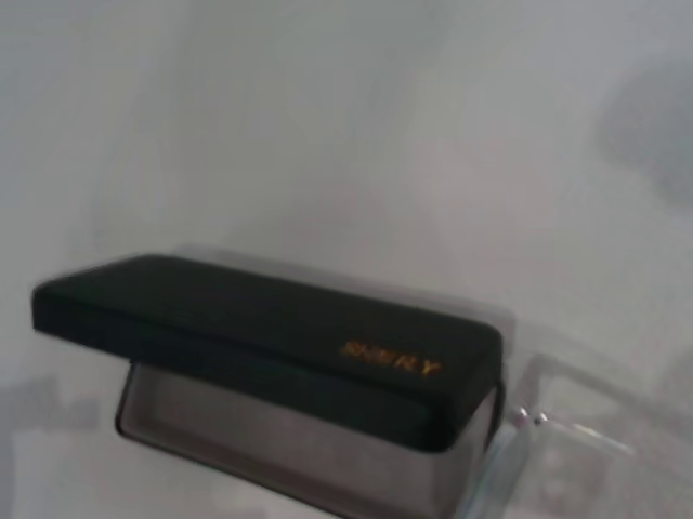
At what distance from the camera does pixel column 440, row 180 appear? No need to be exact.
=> 27cm
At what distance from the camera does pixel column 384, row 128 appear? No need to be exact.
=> 29cm
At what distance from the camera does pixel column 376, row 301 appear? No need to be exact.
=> 25cm
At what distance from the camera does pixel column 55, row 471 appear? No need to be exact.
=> 32cm
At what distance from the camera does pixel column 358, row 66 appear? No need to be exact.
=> 30cm
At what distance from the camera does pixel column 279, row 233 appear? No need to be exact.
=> 30cm
